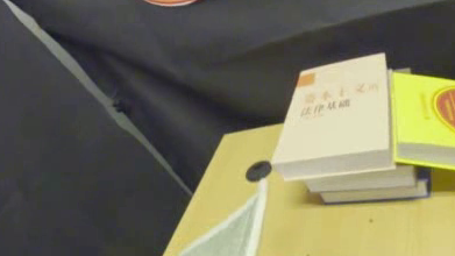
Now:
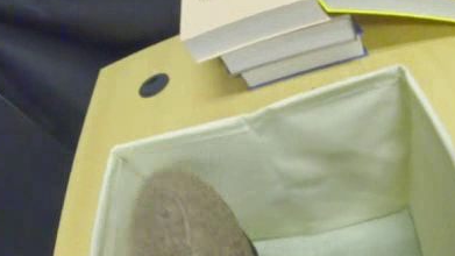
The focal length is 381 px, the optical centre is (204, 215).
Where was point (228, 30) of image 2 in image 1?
[308, 163]
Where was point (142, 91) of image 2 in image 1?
[248, 174]
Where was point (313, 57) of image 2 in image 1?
[378, 192]
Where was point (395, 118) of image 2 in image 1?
out of view
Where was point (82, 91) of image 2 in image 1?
[207, 147]
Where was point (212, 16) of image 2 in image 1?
[301, 142]
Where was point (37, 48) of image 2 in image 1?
[176, 102]
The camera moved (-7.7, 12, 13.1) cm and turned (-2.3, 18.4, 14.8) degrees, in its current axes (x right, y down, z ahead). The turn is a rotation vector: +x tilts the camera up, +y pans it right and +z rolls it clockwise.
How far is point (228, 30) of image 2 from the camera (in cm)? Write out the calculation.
In image 1: (308, 163)
Lens distortion: too large to triangulate
Depth ≈ 37.7 cm
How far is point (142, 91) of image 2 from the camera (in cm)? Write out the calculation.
In image 1: (248, 174)
Lens distortion: too large to triangulate
Depth ≈ 60.9 cm
